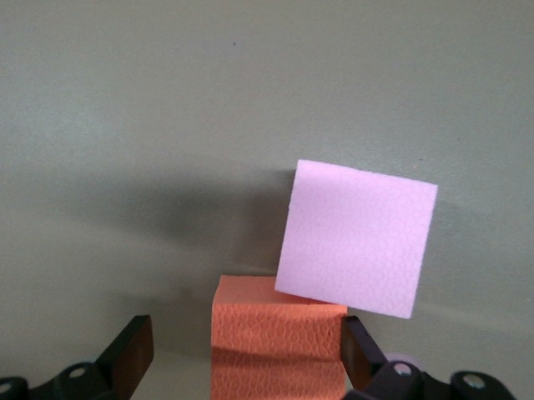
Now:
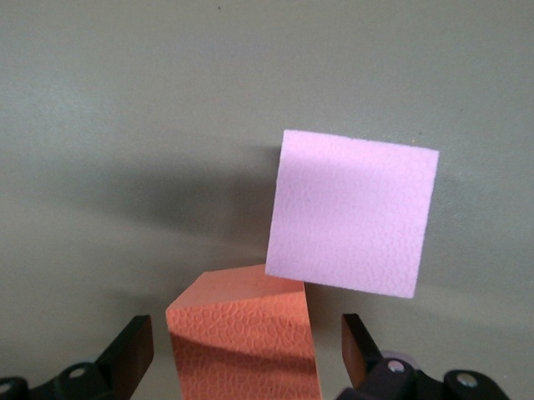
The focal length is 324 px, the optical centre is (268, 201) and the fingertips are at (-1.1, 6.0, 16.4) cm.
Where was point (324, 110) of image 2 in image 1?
[332, 137]
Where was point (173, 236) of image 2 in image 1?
[181, 247]
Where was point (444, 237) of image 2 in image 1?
[444, 256]
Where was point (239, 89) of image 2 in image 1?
[252, 117]
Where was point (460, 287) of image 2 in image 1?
[459, 305]
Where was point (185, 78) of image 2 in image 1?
[202, 107]
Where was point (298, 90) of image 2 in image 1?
[307, 119]
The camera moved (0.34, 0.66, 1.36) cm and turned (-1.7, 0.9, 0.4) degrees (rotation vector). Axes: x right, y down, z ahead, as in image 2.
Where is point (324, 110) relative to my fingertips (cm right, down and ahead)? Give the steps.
In image 1: (332, 137)
Lens distortion: small
With the camera's turn undone = (332, 137) rotated by (1.7, -0.9, -0.4) degrees = (327, 127)
Disparity in y = 127 - 110 = 17 px
Pixels from centre = 127 - 201 = -74 px
Depth = (focal length * move down - pixels from centre * move ahead) / disparity = (324 * 0.66 - (-74) * 1.36) / 17 = (213.84 - (-100.64)) / 17 = 314.48 / 17 = 18.5 cm
Right of the camera = (x - centre x) * depth / focal length = (324 - 268) * 18.5 / 324 = 3.2 cm
Down from the camera = (y - centre y) * depth / focal length = (110 - 201) * 18.5 / 324 = -5.2 cm
Offset = (right, down, depth) - fingertips = (3.2, -5.2, 18.5) - (-1.1, 6.0, 16.4) = (4.3, -11.2, 2.1) cm
Between the fingers? no
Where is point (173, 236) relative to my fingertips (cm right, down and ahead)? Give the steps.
In image 1: (181, 247)
Lens distortion: small
With the camera's turn undone = (181, 247) rotated by (1.7, -0.9, -0.4) degrees = (176, 238)
Disparity in x = 176 - 173 = 3 px, too small to triangulate
Depth ≈ 19.4 cm
Right of the camera = (x - centre x) * depth / focal length = (173 - 268) * 19.4 / 324 = -5.7 cm
Down from the camera = (y - centre y) * depth / focal length = (236 - 201) * 19.4 / 324 = 2.1 cm
Offset = (right, down, depth) - fingertips = (-5.7, 2.1, 19.4) - (-1.1, 6.0, 16.4) = (-4.6, -3.9, 3.0) cm
Between the fingers? no
